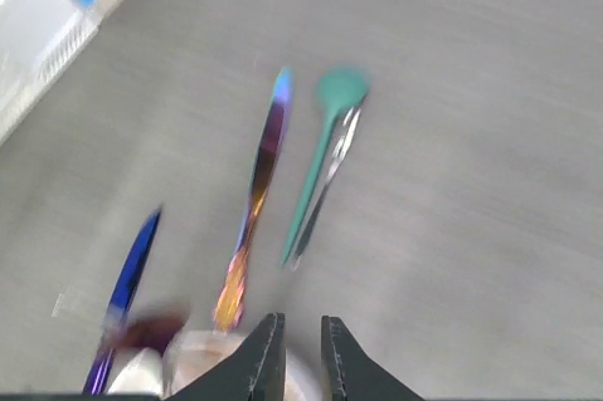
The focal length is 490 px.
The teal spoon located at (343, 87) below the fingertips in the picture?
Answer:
No.
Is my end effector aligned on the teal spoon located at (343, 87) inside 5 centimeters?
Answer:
No.
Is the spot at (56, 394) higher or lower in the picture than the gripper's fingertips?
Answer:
Lower.
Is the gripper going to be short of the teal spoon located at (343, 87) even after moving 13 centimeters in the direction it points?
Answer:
Yes.
